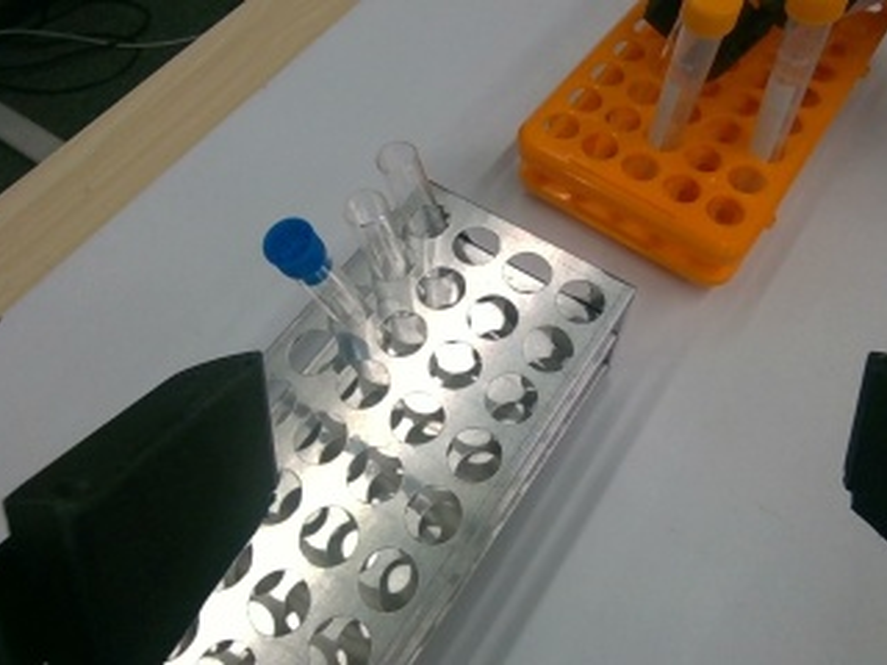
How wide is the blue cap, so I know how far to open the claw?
0.014 metres
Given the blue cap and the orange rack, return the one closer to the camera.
the blue cap
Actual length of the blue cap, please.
0.021 metres
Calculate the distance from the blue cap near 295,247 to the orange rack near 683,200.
0.193 metres
